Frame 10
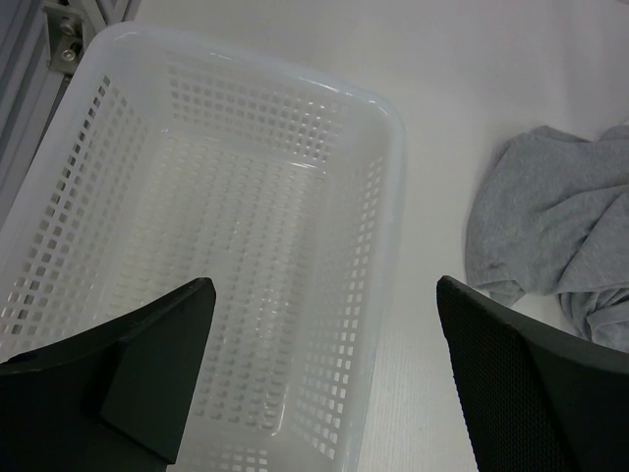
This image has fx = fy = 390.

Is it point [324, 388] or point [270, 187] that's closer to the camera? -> point [324, 388]
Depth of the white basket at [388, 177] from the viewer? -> 0.322m
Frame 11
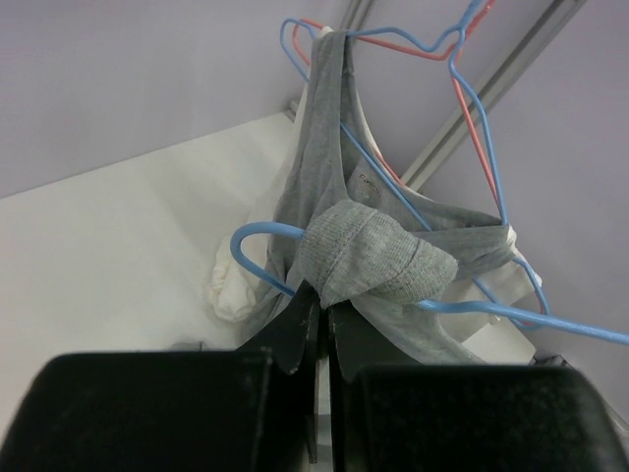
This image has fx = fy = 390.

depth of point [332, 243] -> 0.115m
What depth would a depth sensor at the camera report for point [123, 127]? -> 0.583m
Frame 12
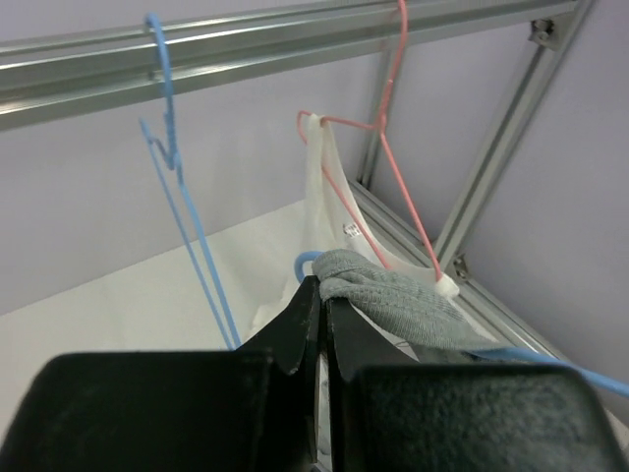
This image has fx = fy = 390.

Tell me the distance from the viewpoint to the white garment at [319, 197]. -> 0.493m
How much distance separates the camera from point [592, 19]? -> 0.425m
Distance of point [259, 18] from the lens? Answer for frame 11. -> 0.596m
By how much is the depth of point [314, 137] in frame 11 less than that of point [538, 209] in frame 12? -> 0.154m
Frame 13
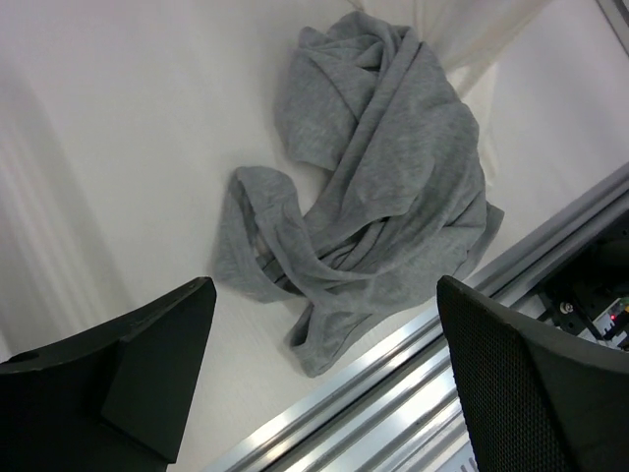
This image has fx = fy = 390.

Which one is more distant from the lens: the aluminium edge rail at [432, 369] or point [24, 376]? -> the aluminium edge rail at [432, 369]
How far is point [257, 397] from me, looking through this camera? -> 0.322m
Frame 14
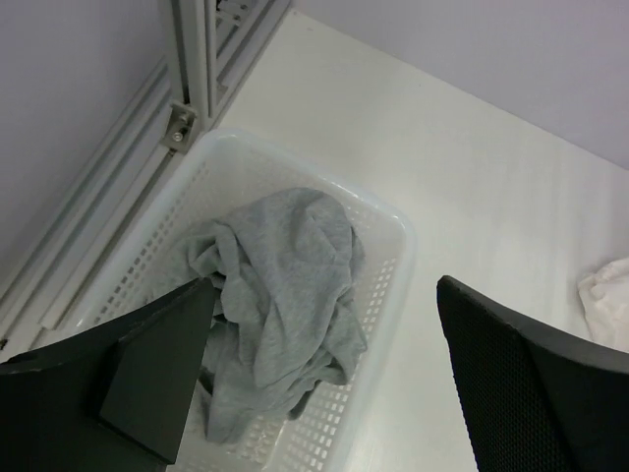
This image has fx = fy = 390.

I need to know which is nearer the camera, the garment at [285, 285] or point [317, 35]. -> the garment at [285, 285]
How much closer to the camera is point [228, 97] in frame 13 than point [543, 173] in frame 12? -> 0.196m
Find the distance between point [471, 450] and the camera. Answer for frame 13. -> 0.370m
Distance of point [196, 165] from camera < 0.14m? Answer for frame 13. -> no
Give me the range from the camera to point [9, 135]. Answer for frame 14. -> 0.354m
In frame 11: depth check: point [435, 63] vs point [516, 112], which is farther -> point [435, 63]
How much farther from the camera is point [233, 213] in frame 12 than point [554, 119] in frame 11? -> 0.248m
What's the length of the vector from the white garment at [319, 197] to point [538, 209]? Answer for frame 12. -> 0.340m
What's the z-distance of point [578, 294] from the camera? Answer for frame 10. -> 0.426m
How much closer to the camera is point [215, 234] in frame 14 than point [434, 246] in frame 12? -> 0.374m
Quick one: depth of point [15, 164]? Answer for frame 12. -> 0.489m
